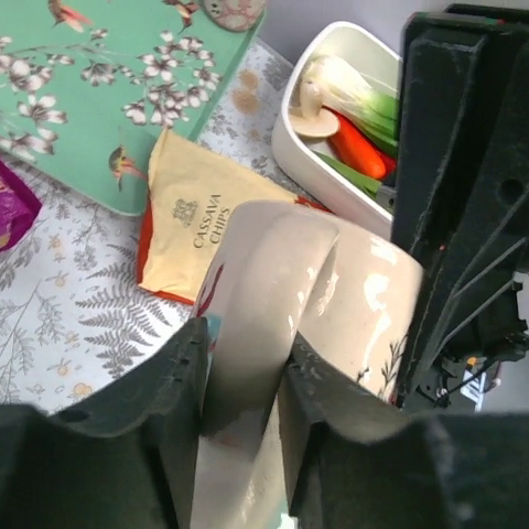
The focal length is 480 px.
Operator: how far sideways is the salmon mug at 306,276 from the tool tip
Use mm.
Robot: right: 18
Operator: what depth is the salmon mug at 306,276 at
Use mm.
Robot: 126
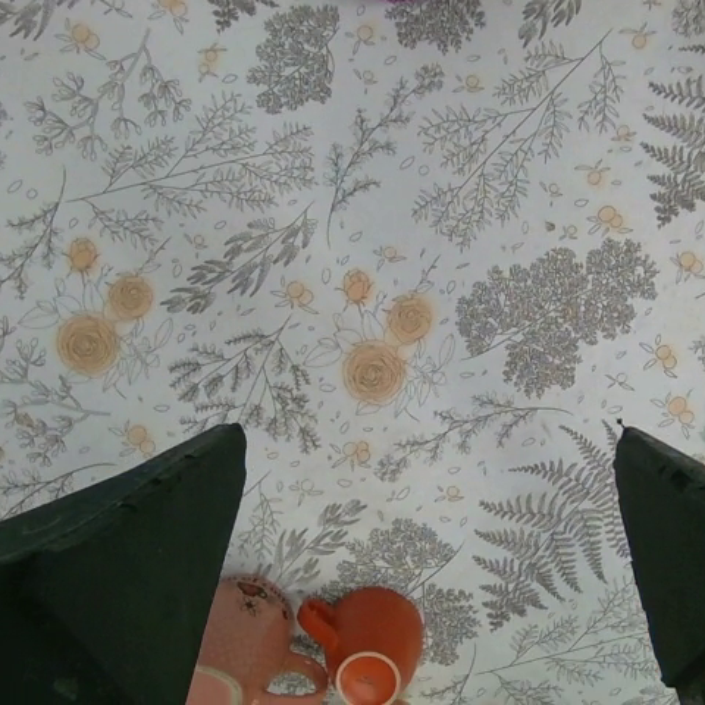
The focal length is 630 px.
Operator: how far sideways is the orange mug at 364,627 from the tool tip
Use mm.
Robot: left: 39
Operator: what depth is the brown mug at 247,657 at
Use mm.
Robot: 341
